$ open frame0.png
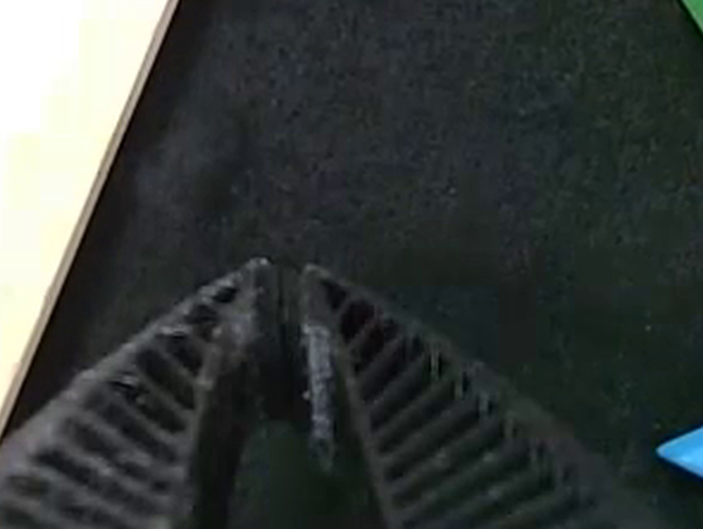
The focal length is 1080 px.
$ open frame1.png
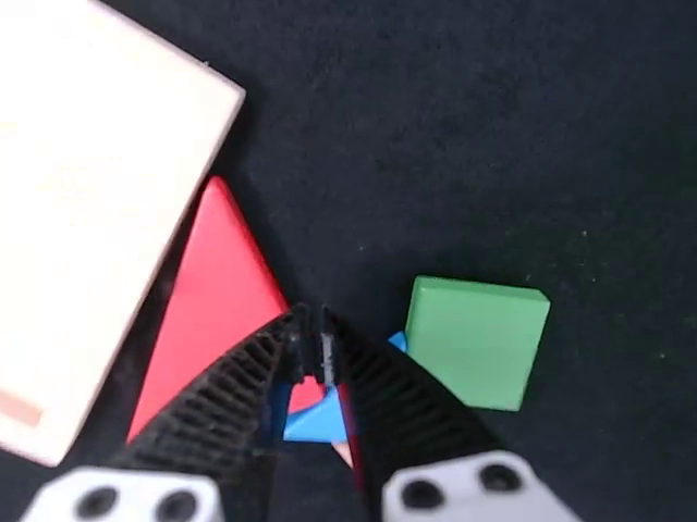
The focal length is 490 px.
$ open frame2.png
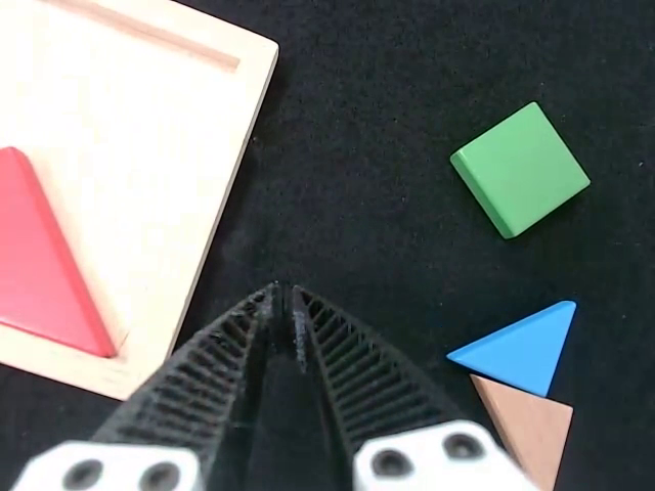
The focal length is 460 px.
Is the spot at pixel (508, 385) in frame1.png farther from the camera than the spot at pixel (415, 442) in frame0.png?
yes

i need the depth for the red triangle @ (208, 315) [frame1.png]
14.3 cm

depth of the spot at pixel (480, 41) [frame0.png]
15.9 cm

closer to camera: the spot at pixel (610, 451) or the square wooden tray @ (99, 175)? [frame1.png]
the square wooden tray @ (99, 175)

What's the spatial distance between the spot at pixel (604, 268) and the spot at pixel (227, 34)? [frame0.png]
6.5 cm

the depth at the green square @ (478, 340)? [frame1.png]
13.9 cm

